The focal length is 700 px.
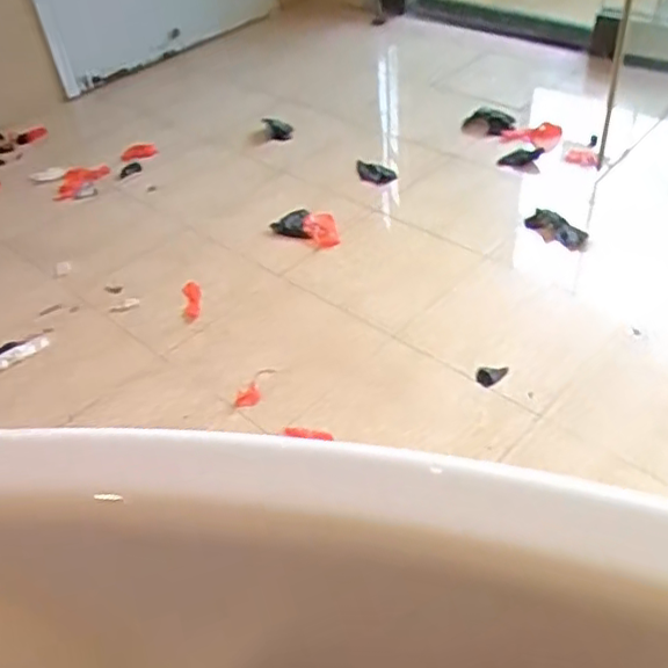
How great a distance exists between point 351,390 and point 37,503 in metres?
0.814

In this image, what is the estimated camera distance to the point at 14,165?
1852 millimetres

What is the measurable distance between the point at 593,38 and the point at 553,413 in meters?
1.359

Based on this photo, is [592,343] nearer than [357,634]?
No

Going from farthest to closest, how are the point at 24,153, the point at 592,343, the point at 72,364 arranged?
1. the point at 24,153
2. the point at 72,364
3. the point at 592,343

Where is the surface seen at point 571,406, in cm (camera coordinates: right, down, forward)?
(36.8, 11.2, 108.8)

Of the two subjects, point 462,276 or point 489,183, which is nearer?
point 462,276

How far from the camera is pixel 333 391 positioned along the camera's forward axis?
3.827 feet

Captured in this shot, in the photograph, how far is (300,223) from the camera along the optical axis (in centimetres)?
149.5

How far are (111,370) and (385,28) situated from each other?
1.459 metres

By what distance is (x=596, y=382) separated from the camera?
1.114m

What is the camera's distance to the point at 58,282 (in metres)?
1.501

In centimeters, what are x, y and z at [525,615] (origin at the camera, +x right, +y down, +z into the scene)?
(9.7, 14.2, 35.5)

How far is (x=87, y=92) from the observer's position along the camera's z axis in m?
2.007

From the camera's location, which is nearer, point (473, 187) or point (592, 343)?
point (592, 343)

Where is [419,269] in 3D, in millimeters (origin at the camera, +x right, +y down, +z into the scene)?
(169, -128, 1391)

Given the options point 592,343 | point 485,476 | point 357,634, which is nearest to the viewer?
point 485,476

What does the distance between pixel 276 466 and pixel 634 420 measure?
817 millimetres

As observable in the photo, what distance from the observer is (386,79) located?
233.8 cm

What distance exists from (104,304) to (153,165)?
400mm

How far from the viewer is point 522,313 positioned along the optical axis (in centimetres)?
126.5

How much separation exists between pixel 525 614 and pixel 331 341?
35.65 inches

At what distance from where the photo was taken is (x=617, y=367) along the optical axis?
3.687 feet
